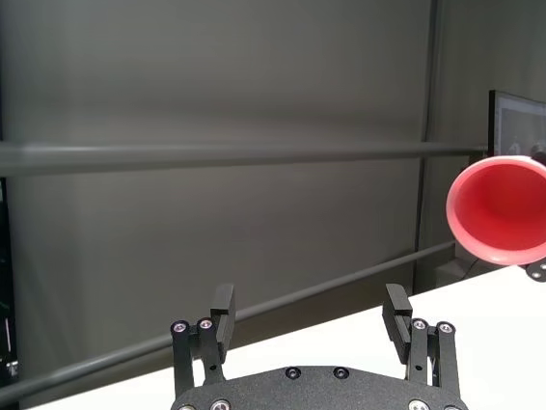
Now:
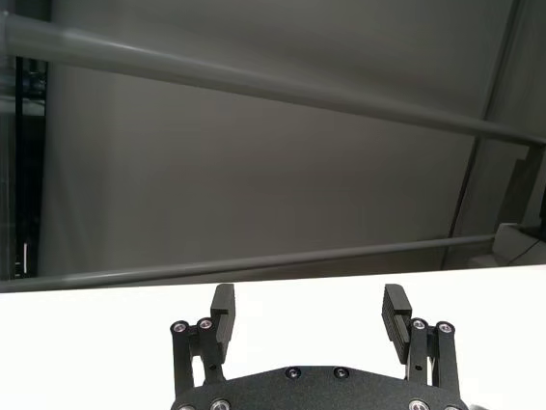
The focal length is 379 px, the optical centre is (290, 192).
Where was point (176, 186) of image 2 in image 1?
[147, 257]
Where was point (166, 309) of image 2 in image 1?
[159, 395]
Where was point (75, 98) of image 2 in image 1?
[36, 193]
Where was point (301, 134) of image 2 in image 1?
[259, 184]
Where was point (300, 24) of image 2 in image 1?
[241, 85]
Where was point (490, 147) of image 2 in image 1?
[435, 162]
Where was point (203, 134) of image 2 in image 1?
[166, 203]
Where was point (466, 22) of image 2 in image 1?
[392, 55]
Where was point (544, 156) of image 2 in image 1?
hidden
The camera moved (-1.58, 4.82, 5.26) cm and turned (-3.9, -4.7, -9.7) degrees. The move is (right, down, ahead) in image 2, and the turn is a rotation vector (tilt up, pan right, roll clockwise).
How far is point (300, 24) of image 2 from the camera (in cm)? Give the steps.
In image 1: (241, 85)
Lens distortion: small
With the camera's turn undone = (241, 85) rotated by (3.9, 4.7, 9.7) degrees = (293, 53)
Shift in y = 53 - 24 = 29 px
Pixels from centre = 53 - 192 = -139 px
Depth = (focal length * move down - pixels from centre * move ahead) / shift = (379 * 4.82 - (-139) * 5.26) / 29 = (1826.78 - (-731.14)) / 29 = 2557.92 / 29 = 88.2 cm
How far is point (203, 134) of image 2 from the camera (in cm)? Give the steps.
In image 1: (166, 203)
Lens distortion: small
With the camera's turn undone = (166, 203) rotated by (3.9, 4.7, 9.7) degrees = (201, 159)
Shift in y = 159 - 134 = 25 px
Pixels from centre = 159 - 192 = -33 px
Depth = (focal length * move down - pixels from centre * move ahead) / shift = (379 * 4.82 - (-33) * 5.26) / 25 = (1826.78 - (-173.58)) / 25 = 2000.36 / 25 = 80.0 cm
